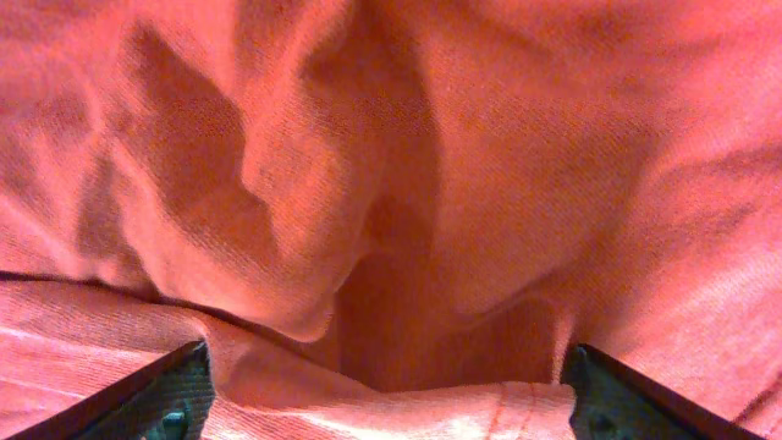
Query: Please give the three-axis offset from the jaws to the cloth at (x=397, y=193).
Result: Shift 0.2 cm to the right, 3.8 cm up and 1.4 cm forward.
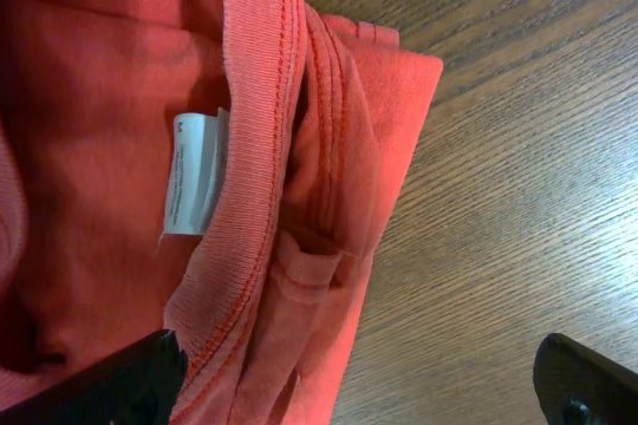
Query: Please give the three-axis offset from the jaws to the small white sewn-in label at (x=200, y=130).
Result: Shift 4.3 cm to the left, 4.8 cm up and 3.3 cm forward.
